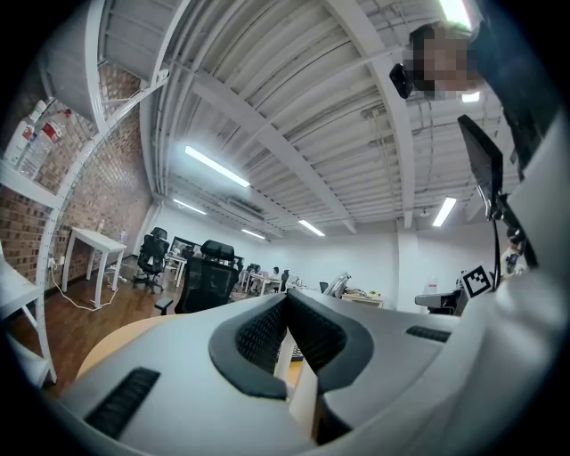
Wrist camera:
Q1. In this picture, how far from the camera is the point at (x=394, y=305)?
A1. ~2.67 m

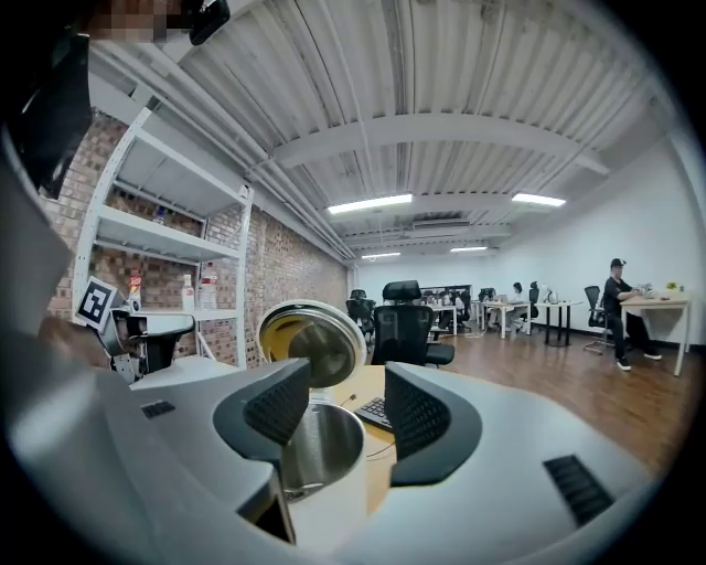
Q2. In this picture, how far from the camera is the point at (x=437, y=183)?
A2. ~2.36 m

